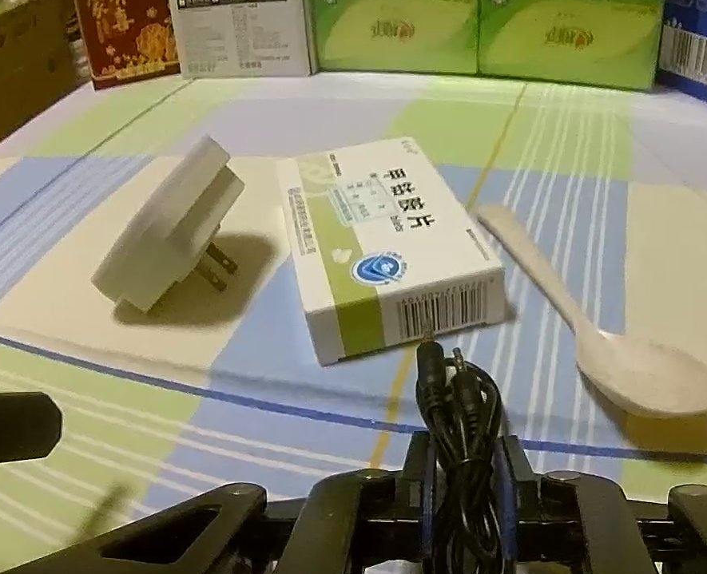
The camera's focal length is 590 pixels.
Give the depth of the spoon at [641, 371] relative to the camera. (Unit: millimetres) 171 millimetres
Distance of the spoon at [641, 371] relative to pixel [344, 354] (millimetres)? 100 millimetres
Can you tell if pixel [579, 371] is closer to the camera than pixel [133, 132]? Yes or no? Yes
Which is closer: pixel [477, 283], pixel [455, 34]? Pixel [477, 283]
